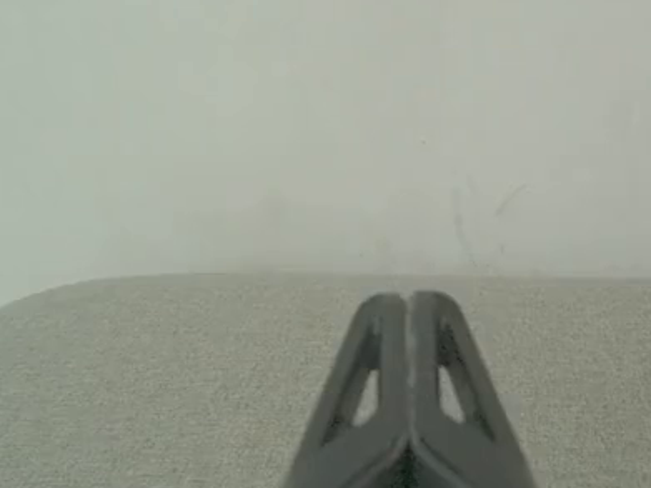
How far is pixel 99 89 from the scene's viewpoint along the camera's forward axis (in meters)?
0.620

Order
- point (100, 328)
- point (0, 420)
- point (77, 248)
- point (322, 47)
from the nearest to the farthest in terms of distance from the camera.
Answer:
point (0, 420)
point (100, 328)
point (322, 47)
point (77, 248)

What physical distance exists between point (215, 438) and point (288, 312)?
0.110 m

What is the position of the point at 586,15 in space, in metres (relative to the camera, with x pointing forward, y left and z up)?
(0.515, -0.171, 0.150)

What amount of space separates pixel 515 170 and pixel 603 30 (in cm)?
12.0

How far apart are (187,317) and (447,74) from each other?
0.239 m

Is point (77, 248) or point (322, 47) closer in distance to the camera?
point (322, 47)

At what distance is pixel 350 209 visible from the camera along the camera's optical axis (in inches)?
24.90

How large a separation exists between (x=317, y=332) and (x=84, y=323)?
14.4cm

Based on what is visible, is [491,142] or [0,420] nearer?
[0,420]

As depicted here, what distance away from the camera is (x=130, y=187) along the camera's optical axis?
66.1cm

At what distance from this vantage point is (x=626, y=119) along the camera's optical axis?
0.547 m

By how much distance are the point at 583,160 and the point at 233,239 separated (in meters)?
0.280

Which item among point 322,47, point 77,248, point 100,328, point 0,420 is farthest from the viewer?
point 77,248

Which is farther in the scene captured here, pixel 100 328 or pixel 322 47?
pixel 322 47

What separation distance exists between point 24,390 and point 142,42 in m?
0.269

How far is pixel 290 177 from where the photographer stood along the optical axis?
629mm

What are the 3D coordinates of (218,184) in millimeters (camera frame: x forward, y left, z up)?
(644, 81, 46)

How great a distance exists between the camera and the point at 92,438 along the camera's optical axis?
0.382 m

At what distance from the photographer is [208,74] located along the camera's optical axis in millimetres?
596

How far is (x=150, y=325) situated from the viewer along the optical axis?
47.6 cm

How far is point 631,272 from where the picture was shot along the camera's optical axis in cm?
60.7

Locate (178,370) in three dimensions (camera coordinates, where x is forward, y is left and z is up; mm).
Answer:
(424, 72, -63)
